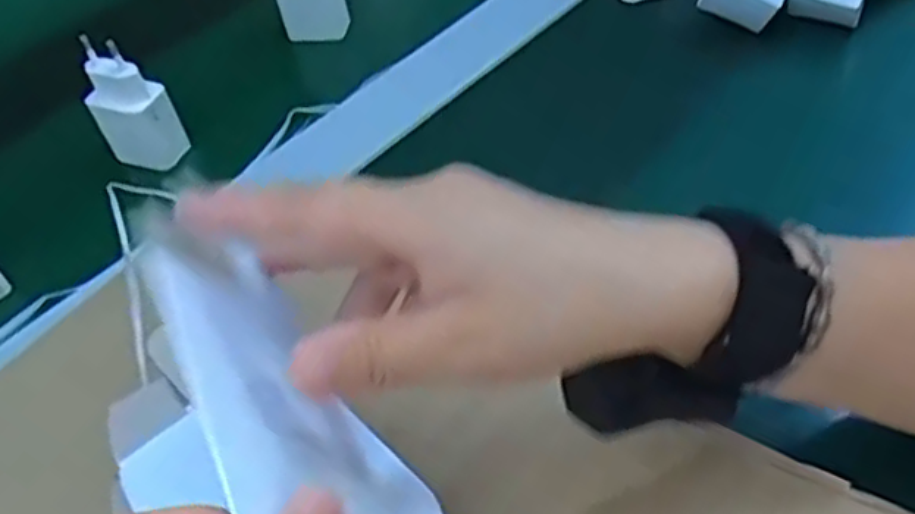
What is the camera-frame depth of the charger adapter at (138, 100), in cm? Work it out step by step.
Edges: (85, 34), (161, 171)
Actual span parallel to the image plane ≈ 8.9 cm
Apparent span = √((161 - 85)² + (171 - 34)²) = 157 px
Focal length ≈ 890 px
Depth = focal length · actual span / apparent span = 890 · 8.9 / 157 = 50.5 cm
